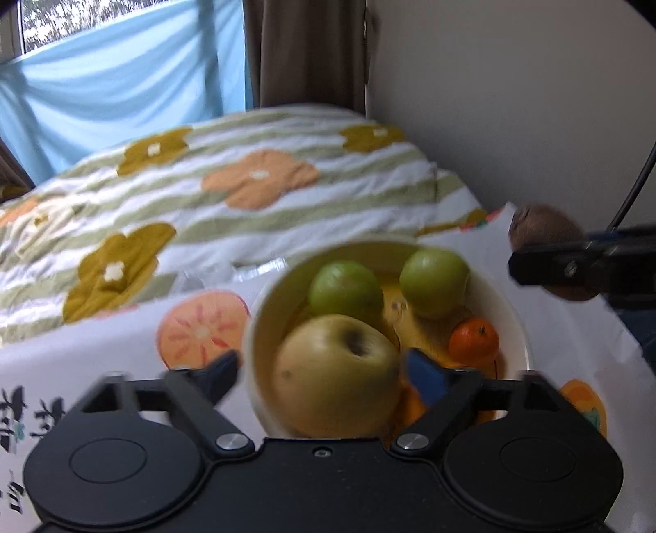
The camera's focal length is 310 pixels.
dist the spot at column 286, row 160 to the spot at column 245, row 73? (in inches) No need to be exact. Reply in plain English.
About 29 in, straight-line.
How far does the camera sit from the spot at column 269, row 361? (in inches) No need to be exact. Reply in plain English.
8 in or so.
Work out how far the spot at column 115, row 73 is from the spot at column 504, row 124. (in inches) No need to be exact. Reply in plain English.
59 in or so.
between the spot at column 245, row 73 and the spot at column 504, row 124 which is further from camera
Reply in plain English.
The spot at column 245, row 73 is the farther one.
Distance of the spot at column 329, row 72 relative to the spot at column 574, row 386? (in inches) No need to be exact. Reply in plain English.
roughly 56 in
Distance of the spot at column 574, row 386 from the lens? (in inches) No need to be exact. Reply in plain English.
The camera is 8 in from the spot at column 574, row 386.
